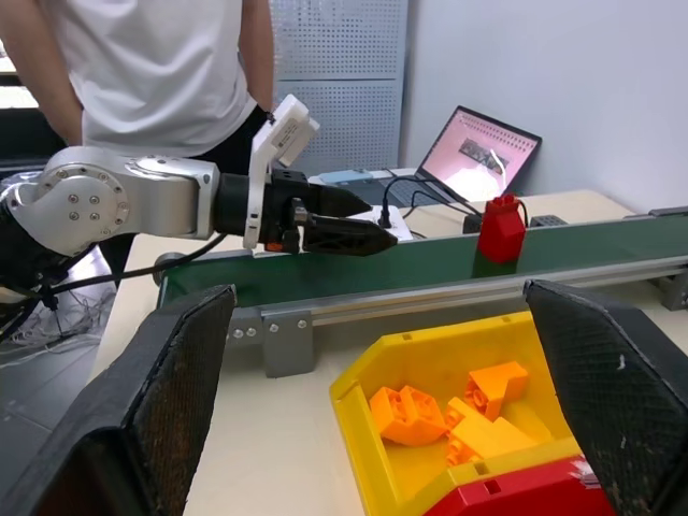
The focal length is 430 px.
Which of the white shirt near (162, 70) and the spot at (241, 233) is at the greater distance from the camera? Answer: That would be the white shirt near (162, 70).
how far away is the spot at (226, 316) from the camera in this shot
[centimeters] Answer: It's 9.7 centimeters away.
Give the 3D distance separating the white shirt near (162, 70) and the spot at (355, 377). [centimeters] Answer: Just about 71.2 centimeters.
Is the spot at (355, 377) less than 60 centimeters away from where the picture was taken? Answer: Yes.
